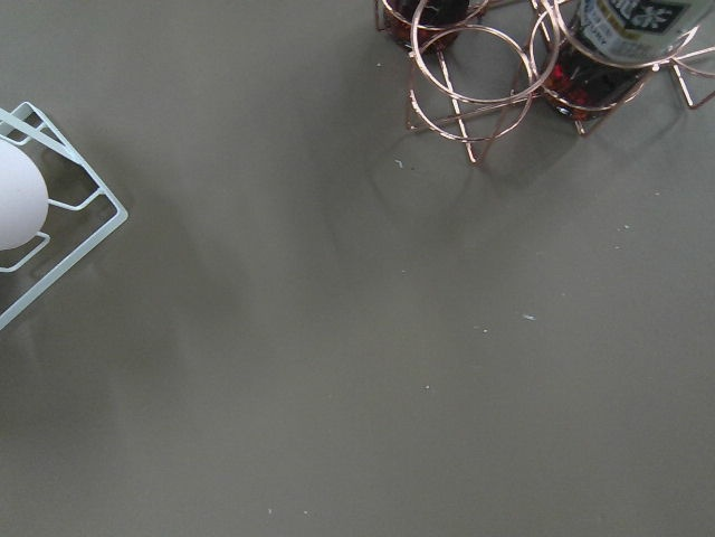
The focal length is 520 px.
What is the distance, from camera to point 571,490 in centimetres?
37.9

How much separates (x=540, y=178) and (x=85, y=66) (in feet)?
1.292

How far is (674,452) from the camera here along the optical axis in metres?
0.378

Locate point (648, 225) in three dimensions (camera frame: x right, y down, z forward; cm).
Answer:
(22.4, -3.6, 40.1)

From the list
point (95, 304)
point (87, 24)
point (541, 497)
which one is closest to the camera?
point (541, 497)

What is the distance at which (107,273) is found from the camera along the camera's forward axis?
42.2 cm

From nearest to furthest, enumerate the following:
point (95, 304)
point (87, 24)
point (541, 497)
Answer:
point (541, 497), point (95, 304), point (87, 24)

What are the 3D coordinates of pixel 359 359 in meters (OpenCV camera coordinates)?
(0.001, 0.068, 0.401)

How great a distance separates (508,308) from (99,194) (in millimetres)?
342

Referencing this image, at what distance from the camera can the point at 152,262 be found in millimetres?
421

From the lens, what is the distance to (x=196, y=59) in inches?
17.34

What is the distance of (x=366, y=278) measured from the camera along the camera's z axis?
409 millimetres

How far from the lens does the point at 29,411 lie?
1.348ft

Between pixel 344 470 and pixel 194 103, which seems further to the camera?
pixel 194 103

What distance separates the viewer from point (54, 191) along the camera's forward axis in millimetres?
432

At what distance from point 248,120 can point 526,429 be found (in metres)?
0.328

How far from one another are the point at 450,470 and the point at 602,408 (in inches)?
4.79

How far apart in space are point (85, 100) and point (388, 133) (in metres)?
0.260

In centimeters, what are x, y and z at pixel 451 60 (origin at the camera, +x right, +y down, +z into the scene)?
(7.7, -17.3, 42.7)

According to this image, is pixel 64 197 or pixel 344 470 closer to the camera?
pixel 344 470

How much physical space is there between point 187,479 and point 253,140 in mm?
272

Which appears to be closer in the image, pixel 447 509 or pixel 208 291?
pixel 447 509

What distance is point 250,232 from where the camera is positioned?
41.9 centimetres
